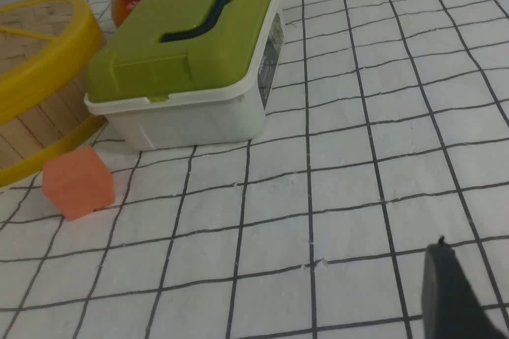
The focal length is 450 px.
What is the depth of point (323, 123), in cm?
38.0
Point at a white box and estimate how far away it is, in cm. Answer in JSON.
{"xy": [189, 118], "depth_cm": 35.3}
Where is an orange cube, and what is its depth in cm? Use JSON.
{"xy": [77, 182], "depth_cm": 33.2}
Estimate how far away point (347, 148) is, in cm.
35.1
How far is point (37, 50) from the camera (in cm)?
38.8
